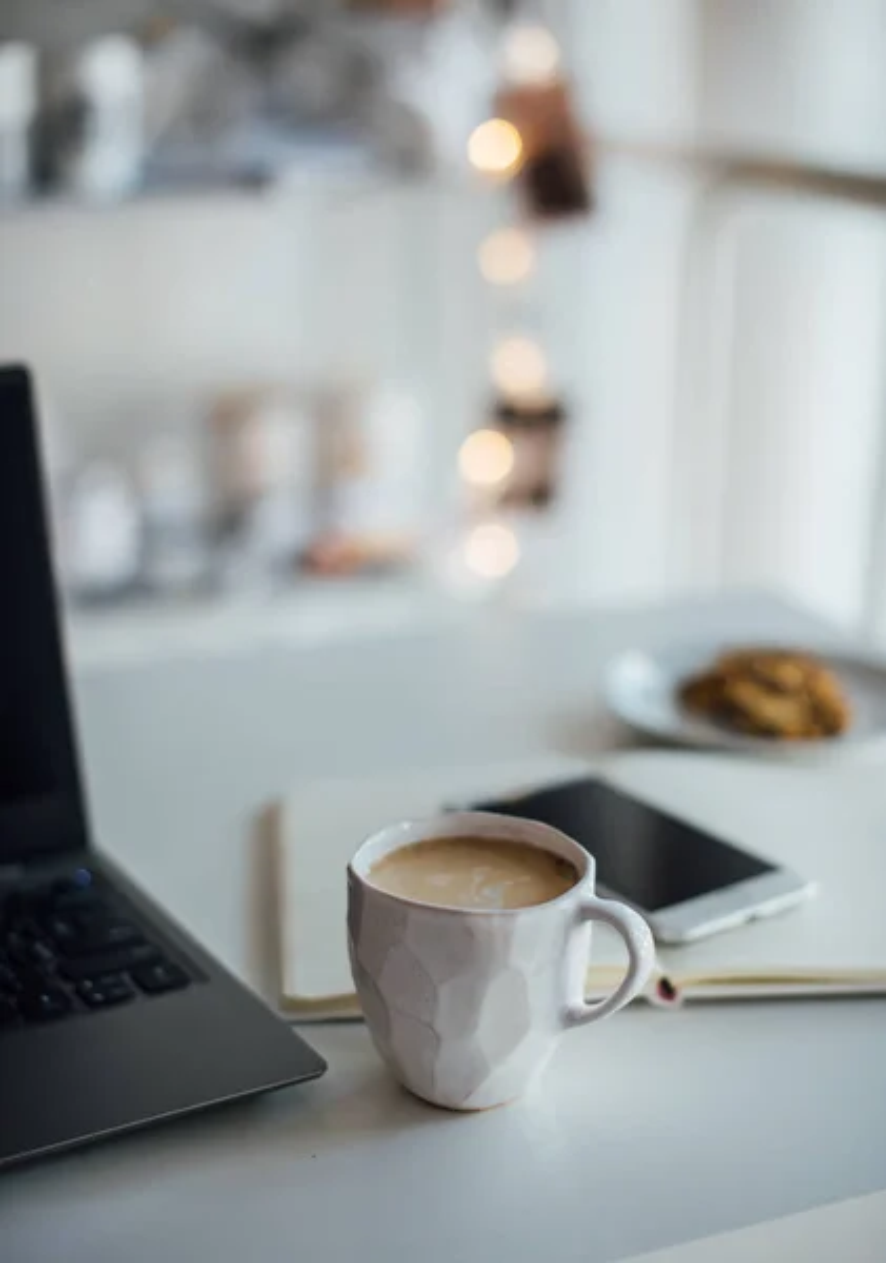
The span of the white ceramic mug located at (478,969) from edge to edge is 10 cm.
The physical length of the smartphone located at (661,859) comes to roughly 14 cm.
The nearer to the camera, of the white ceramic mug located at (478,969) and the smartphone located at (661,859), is the white ceramic mug.
